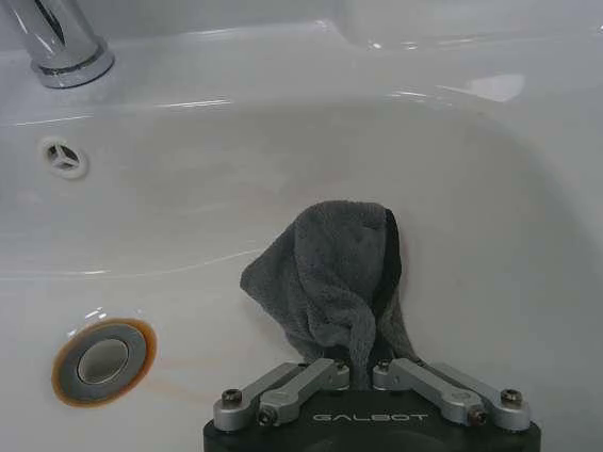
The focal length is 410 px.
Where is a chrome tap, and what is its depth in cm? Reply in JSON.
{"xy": [59, 44], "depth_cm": 24.7}
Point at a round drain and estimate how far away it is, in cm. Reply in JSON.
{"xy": [102, 361], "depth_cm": 26.5}
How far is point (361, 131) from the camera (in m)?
0.234
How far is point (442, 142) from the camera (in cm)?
23.3
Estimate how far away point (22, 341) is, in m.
0.276
